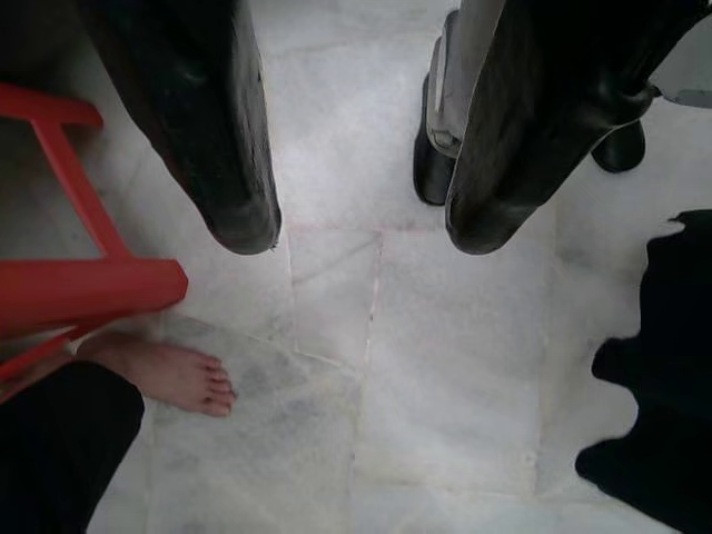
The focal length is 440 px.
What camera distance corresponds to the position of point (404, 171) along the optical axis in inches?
24.98

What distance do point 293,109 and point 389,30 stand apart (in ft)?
0.57

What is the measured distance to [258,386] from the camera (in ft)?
2.24

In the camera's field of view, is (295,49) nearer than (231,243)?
No

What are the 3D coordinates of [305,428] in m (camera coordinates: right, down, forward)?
(-0.076, 0.236, 0.680)

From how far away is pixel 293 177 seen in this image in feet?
2.13

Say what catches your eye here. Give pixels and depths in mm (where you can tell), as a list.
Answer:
- red stool [78, 278]
- marble floor [391, 367]: 662 mm

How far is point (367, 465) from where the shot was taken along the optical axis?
26.61 inches

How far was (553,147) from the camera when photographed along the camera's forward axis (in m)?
0.06

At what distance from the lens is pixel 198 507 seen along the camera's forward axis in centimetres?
70.2

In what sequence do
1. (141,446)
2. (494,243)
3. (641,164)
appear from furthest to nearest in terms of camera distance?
(141,446) → (641,164) → (494,243)

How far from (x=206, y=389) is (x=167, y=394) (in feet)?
0.18

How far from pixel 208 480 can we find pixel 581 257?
655 mm

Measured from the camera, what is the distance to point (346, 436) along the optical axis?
0.68 m

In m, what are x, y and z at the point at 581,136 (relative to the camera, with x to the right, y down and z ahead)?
(0.032, -0.019, 0.062)

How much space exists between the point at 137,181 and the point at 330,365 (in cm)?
40.8

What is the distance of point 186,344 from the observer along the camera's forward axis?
2.256 feet

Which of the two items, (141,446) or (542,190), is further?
(141,446)
